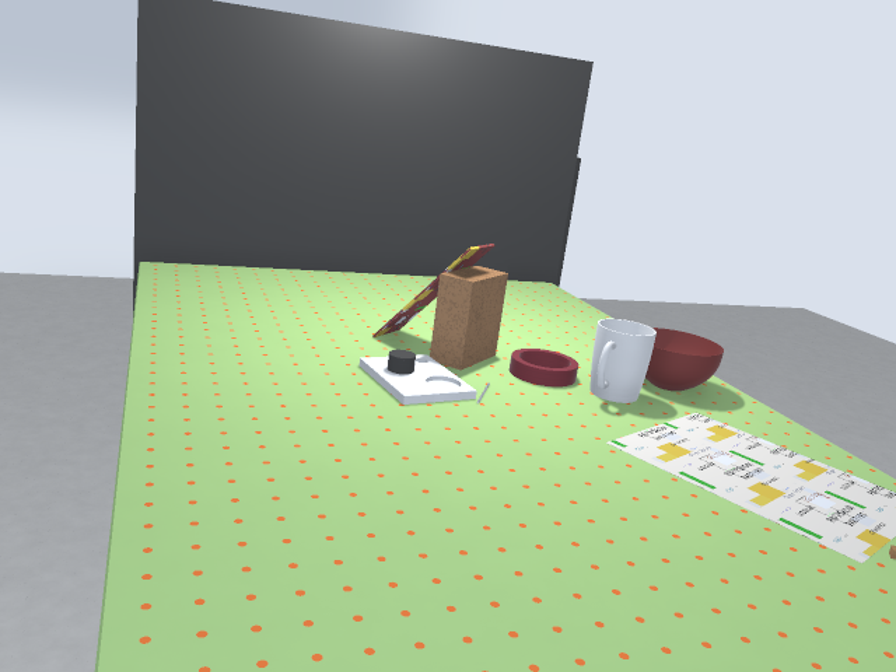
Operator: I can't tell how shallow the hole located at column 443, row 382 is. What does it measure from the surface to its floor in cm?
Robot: 0.6
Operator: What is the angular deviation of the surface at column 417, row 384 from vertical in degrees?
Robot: 90
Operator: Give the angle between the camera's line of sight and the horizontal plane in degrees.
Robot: 16
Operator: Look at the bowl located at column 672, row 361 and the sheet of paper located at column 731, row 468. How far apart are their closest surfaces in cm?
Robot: 5.5
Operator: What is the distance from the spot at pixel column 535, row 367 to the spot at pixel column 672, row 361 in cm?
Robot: 19.2
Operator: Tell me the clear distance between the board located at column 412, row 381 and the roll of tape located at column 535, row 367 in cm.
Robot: 10.4
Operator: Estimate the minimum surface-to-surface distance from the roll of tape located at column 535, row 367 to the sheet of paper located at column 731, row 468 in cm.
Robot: 15.1
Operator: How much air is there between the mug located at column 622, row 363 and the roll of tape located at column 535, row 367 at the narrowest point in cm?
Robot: 2.2
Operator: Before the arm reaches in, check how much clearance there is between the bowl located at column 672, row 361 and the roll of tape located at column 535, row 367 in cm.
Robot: 8.3
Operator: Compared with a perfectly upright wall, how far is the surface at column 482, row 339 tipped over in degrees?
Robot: 0
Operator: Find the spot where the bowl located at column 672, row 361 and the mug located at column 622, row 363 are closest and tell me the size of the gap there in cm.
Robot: 1.2
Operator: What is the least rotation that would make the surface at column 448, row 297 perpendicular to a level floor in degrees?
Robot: 0
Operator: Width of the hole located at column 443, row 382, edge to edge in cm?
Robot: 4.7
